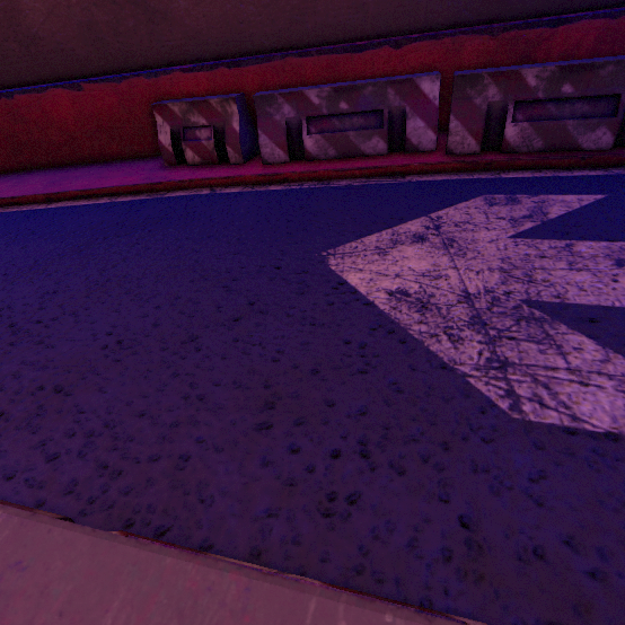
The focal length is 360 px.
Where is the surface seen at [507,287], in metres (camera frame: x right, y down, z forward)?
(1.41, -0.18, 2.62)

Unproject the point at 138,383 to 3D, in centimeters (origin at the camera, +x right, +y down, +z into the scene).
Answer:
(-109, 44, 226)

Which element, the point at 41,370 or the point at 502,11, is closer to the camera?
the point at 41,370

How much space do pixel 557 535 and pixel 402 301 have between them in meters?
1.58

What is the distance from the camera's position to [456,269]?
113 inches

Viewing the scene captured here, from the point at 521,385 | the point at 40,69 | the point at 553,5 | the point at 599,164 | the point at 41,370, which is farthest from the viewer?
the point at 40,69

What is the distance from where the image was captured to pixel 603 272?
263 centimetres

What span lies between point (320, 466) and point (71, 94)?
748cm

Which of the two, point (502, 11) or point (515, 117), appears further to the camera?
point (502, 11)

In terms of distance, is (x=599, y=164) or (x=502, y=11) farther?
(x=502, y=11)

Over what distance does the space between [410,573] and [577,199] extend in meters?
3.87

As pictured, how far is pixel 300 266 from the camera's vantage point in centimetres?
317

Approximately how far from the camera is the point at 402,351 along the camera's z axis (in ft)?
7.29

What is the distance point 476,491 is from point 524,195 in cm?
342

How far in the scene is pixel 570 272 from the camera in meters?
2.68

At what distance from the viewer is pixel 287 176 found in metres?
5.00

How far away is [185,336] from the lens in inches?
101

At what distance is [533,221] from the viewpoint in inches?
132

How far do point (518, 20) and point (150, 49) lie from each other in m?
5.75

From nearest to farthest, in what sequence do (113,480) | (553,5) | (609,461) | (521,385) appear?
(609,461)
(113,480)
(521,385)
(553,5)

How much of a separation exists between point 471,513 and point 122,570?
1324mm

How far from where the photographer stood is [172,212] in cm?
461

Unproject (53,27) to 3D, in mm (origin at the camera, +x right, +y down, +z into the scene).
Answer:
(-4319, -4747, 6037)
